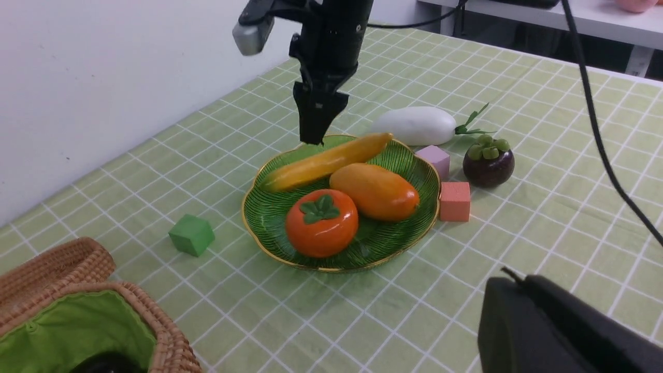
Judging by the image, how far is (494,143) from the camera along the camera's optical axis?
585 mm

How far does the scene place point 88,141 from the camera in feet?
2.304

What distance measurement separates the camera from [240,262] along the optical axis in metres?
0.552

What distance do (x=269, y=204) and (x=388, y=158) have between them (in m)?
0.170

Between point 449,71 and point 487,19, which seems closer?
point 449,71

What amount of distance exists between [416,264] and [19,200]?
55.9cm

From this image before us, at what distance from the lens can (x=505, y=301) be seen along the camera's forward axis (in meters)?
0.101

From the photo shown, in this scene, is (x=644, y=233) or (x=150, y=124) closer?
(x=644, y=233)

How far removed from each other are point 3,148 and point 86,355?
1.181 feet

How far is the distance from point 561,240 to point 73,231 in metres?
0.610

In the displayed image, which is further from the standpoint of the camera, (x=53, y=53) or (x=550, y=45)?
(x=550, y=45)

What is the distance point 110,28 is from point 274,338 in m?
0.488

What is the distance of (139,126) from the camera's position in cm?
75.5

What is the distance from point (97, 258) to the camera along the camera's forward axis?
47.2 centimetres

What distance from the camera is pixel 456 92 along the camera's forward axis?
31.53 inches

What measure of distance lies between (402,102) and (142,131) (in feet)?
1.412

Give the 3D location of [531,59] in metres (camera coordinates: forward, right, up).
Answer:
(0.863, 0.360, 0.244)

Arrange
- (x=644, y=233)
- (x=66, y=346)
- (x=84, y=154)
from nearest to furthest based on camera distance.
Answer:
1. (x=66, y=346)
2. (x=644, y=233)
3. (x=84, y=154)

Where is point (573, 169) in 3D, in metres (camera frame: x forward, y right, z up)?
(0.621, 0.314, 0.030)

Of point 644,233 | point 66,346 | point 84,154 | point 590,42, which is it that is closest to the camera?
point 66,346

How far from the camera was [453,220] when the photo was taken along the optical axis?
56.8 cm

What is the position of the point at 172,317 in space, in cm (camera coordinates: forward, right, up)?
(50.1, -17.3, -13.4)

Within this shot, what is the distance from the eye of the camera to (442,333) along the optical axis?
45.6cm
